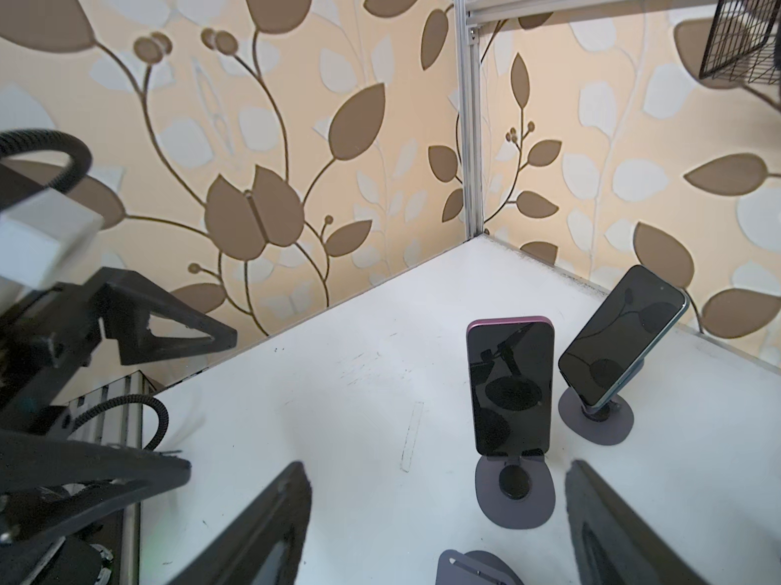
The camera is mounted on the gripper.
* **the phone stand at (513,480) horizontal side vs hand:** right
* **the phone stand at (513,480) distance to camera (inches):** 14.2
